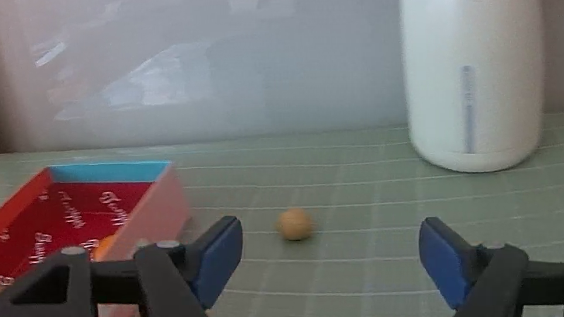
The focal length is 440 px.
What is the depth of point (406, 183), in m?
0.380
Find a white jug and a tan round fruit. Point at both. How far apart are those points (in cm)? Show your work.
White jug: pixel (471, 41), depth ≈ 32.3 cm
Tan round fruit: pixel (294, 223), depth ≈ 32.4 cm
Difference across the image ≈ 19.4 cm
Depth difference = 32.4 − 32.3 = 0.1 cm
Straight-line distance = √(difference across the image² + depth difference²) = √(19.4² + 0.1²) = 19.4 cm
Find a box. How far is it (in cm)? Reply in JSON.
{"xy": [50, 239], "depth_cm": 36.0}
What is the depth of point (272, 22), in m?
0.484
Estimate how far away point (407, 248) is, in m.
0.304
